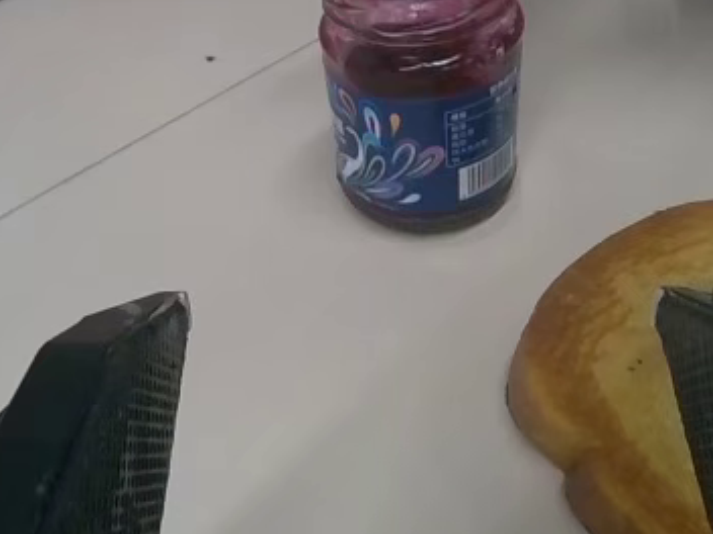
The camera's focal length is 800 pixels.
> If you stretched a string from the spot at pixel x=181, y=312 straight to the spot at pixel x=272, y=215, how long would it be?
That's roughly 157 mm.
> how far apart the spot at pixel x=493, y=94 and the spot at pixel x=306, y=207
Around 76 mm.
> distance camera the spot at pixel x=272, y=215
Around 261 mm.
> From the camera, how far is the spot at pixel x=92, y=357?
Around 77 mm.
